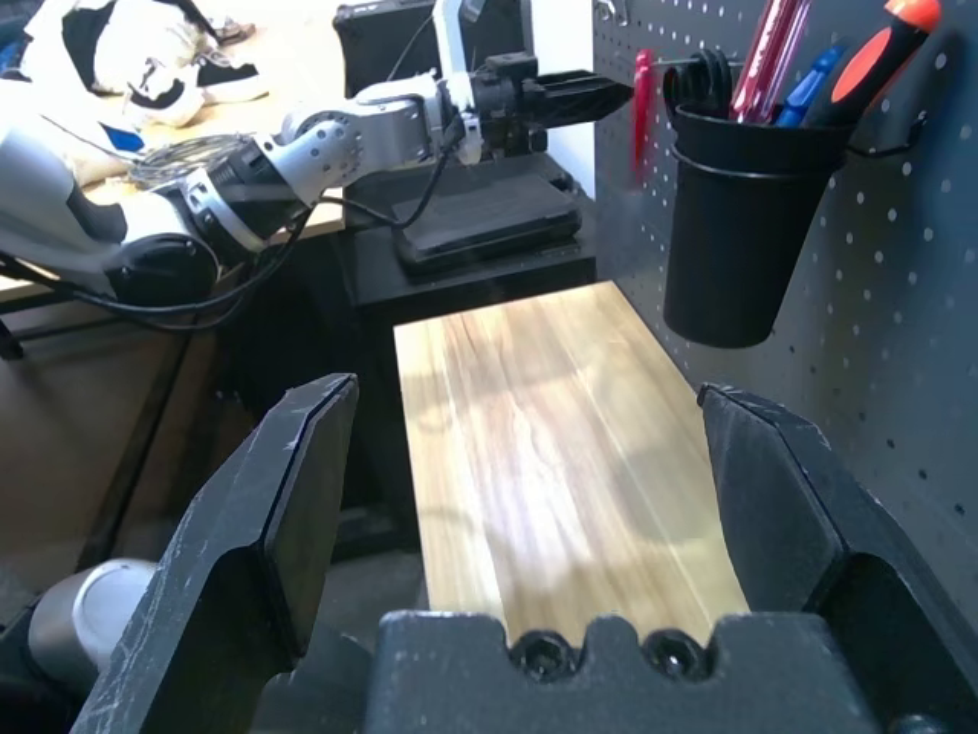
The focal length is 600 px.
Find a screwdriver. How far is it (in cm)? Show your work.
Pixel: (884, 54)
Edges: (856, 52), (891, 79)
Apparent span = √((891 − 856)² + (79 − 52)²) = 44 px
Physical span ≈ 1.9 cm
Distance = focal length × physical span / apparent span = 600 × 1.9 / 44 = 25.9 cm
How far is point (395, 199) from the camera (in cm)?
132.4
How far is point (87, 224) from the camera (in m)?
0.363
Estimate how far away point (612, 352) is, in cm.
67.5
